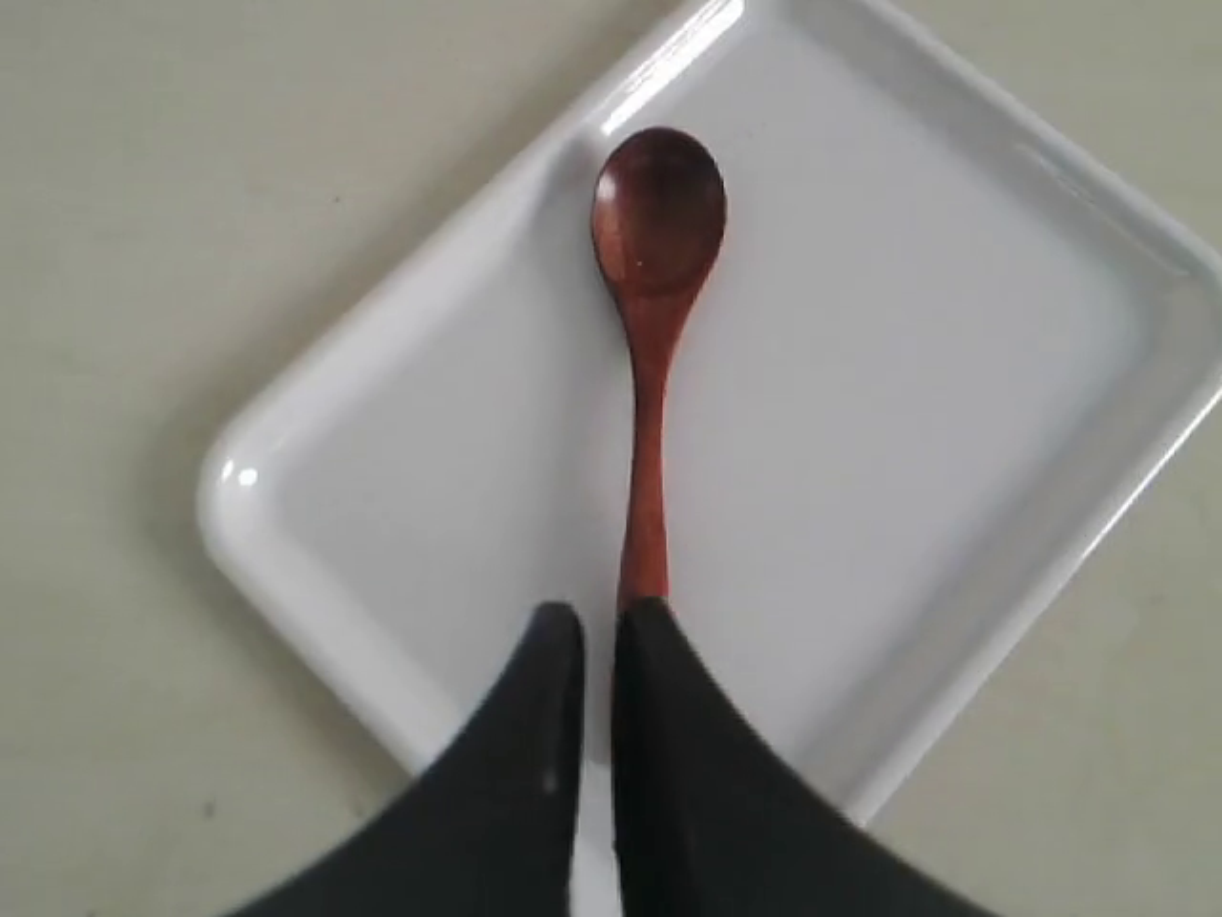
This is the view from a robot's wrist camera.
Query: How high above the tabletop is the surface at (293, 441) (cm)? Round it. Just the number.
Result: 0
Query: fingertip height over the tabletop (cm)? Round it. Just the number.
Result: 14
